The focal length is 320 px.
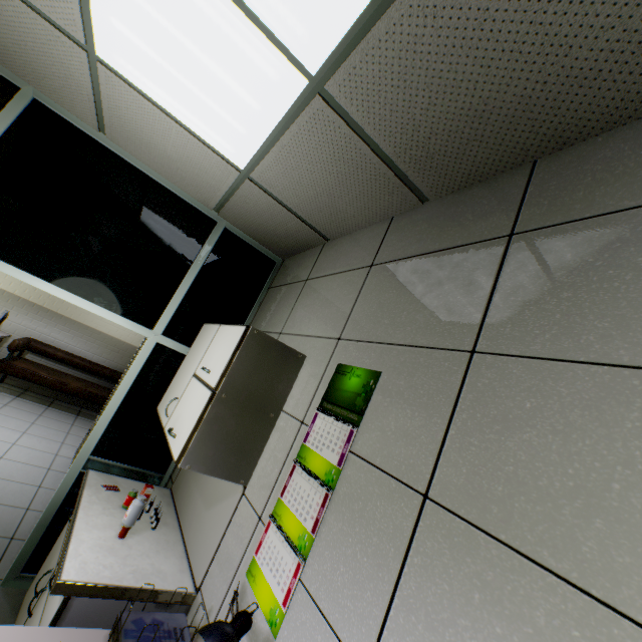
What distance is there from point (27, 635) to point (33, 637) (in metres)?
0.02

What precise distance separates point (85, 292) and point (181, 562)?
208cm

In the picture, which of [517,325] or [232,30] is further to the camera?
[232,30]

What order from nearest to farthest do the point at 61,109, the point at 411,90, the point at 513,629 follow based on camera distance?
the point at 513,629
the point at 411,90
the point at 61,109

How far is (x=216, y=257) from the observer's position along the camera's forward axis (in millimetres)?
3100

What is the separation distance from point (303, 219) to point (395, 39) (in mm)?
1458

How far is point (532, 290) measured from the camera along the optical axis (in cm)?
104

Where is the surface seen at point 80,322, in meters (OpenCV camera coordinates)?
(-5.13, 0.03, 6.86)

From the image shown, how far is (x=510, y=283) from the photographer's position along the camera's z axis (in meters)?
1.11

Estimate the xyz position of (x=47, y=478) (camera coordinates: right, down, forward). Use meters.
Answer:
(-3.25, 1.88, 3.82)

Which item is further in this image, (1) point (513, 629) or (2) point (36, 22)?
(2) point (36, 22)

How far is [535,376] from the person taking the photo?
90 cm

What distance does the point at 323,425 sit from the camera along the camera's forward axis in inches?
59.2

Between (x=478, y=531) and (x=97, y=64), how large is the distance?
112 inches

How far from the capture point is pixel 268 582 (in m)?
1.29

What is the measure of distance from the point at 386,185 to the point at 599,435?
1481 millimetres

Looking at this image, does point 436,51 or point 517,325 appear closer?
point 517,325

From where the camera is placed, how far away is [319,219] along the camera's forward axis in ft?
7.83

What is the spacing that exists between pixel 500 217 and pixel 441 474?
1.01 metres

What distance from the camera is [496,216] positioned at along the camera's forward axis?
1.32 meters

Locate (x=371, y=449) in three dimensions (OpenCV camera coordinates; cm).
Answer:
(19, 49, 123)

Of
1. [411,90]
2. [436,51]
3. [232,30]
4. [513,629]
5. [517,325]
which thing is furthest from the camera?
[232,30]

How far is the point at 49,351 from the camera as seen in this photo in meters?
6.48
